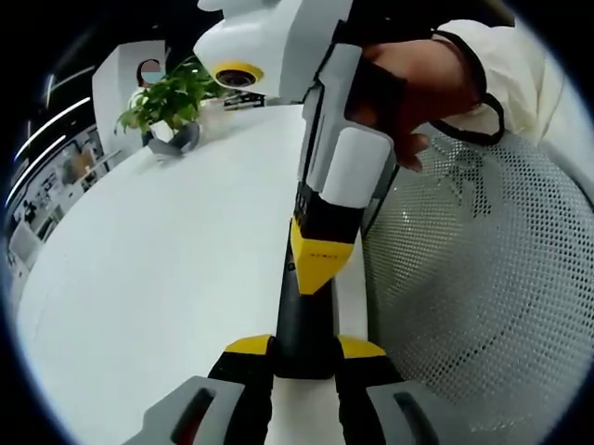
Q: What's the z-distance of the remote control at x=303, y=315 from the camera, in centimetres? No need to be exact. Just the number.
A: 12
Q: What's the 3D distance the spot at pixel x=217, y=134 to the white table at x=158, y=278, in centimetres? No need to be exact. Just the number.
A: 55
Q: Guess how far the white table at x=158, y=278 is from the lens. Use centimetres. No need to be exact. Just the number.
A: 16
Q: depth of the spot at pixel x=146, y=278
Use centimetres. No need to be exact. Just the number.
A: 16
